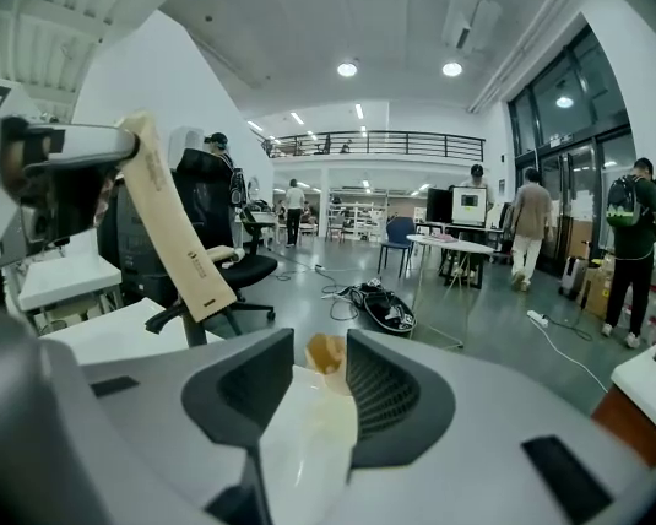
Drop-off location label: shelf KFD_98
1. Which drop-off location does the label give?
The label gives shelf KFD_98 as the drop-off location.
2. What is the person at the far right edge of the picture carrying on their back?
A backpack
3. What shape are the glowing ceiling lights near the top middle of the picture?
Round
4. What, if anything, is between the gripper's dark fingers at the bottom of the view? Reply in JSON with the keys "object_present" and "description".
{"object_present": true, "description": "a small orange-brown item at the fingertips"}
5. which one is more distant the spot at column 319, row 150 or the point located at column 254, row 270
Return JSON.
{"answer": "spot at column 319, row 150"}
